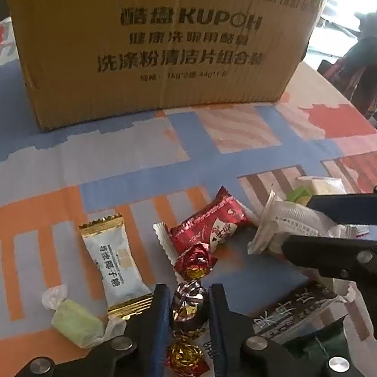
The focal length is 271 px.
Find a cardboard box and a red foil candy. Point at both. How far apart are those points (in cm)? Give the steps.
Cardboard box: pixel (157, 26), depth ≈ 14.0 cm
Red foil candy: pixel (194, 262), depth ≈ 12.9 cm
Offset in the image plane ≈ 14.8 cm
Depth offset = 14.0 − 12.9 = 1.1 cm
Straight-line distance = √(offset in the image plane² + depth offset²) = √(14.8² + 1.1²) = 14.8 cm
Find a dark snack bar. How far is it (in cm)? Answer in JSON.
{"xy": [293, 312], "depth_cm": 12.8}
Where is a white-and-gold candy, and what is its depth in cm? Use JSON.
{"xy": [115, 268], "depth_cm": 13.3}
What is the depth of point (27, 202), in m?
0.15
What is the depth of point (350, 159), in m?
0.23
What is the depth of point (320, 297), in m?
0.13
